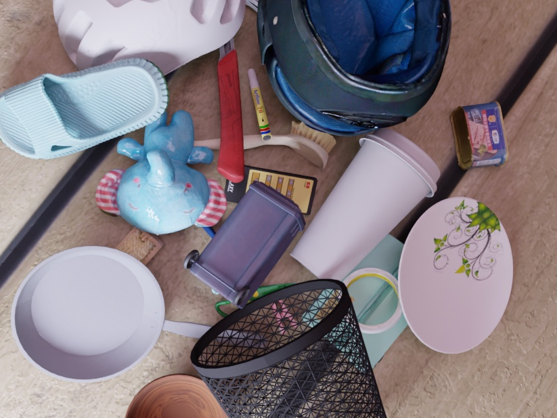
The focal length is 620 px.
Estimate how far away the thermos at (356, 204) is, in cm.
89.4
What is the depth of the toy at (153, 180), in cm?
86.4
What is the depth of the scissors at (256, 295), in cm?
90.5
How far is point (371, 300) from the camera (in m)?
0.893
